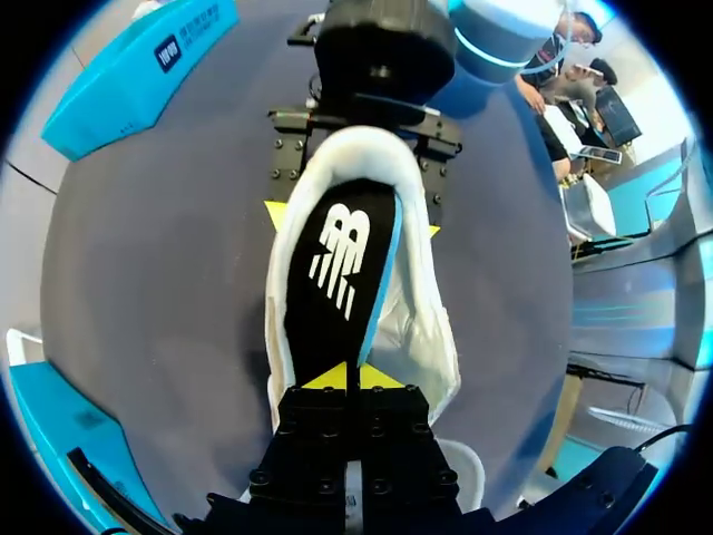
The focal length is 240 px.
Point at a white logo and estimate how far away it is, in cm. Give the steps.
Pixel: (345, 233)
Endpoints: (328, 298), (349, 210)
Size in pixels = √((349 − 328)² + (298 − 210)²) = 90 px
Actual size ≈ 4.0 cm
Depth = focal length × actual size ÷ size in pixels = 240 × 4.0 ÷ 90 = 10.7 cm
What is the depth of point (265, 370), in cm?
18.4
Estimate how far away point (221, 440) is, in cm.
16.5
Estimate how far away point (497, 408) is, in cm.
21.0
